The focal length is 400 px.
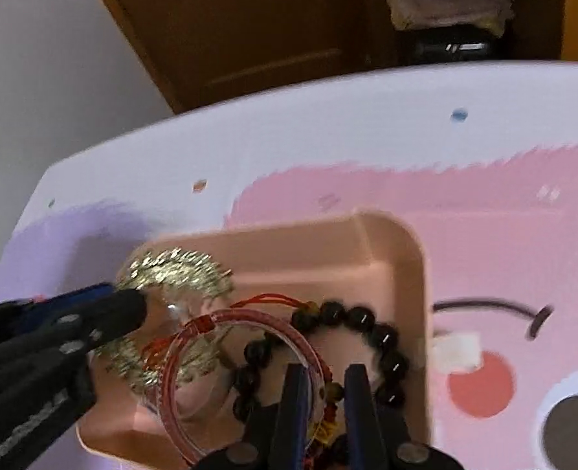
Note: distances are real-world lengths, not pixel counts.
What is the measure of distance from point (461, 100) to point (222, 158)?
0.673 ft

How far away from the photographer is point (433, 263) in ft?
0.698

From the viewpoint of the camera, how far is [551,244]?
19.3 centimetres

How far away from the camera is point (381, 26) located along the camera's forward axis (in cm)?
116.9

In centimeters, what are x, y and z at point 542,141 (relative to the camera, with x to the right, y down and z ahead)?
(17.9, -7.2, 23.7)

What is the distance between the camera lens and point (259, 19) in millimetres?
1240

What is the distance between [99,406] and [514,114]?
1.128 ft

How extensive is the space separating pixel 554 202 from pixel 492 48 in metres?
0.803

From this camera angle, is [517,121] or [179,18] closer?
[517,121]

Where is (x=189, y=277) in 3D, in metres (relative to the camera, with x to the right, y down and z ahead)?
(-0.046, 0.019, 0.179)

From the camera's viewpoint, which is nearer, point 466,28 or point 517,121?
point 517,121

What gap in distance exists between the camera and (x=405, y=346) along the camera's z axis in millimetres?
179

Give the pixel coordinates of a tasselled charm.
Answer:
(323, 425)

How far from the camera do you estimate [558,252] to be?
0.188 meters

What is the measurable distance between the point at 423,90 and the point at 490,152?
9.0 centimetres

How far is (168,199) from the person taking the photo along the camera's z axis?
1.078 ft

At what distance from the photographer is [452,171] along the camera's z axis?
247 mm

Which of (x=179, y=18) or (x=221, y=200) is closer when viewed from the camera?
(x=221, y=200)
